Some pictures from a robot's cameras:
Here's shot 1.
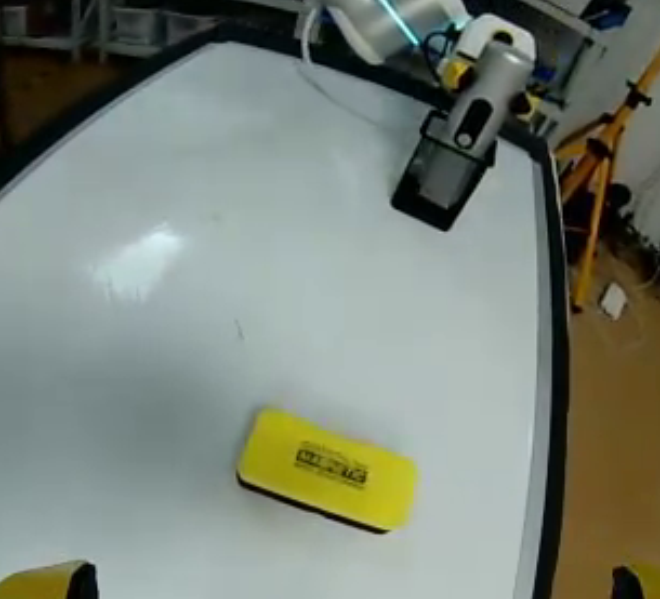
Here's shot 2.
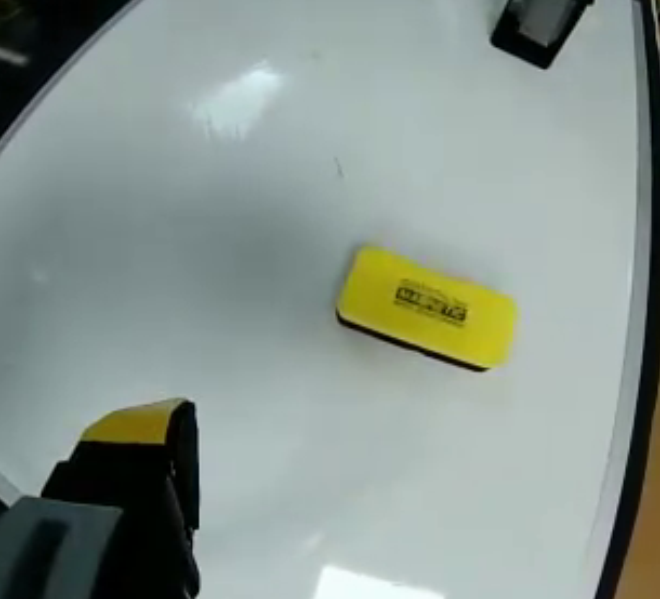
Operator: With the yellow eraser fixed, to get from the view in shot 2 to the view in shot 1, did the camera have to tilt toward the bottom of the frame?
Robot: no
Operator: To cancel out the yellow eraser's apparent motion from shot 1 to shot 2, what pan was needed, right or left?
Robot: right
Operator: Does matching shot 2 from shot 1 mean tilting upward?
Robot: no
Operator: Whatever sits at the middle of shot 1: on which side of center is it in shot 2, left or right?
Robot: right
